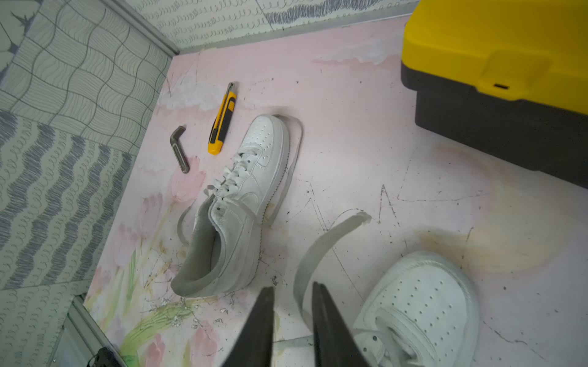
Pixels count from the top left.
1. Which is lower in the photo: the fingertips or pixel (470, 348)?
pixel (470, 348)
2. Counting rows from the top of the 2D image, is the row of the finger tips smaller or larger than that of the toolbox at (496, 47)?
larger
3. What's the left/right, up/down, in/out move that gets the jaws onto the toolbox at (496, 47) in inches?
right by 5.0, then up by 3.9, then forward by 3.4
